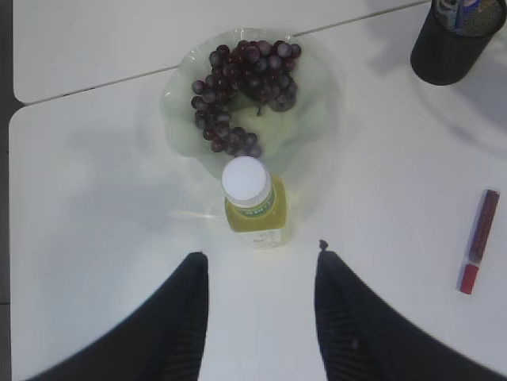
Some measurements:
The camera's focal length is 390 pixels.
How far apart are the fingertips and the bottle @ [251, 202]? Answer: 19.9 cm
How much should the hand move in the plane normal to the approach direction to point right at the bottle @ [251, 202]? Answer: left by 0.6 cm / down by 6.0 cm
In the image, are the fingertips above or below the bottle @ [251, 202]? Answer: below
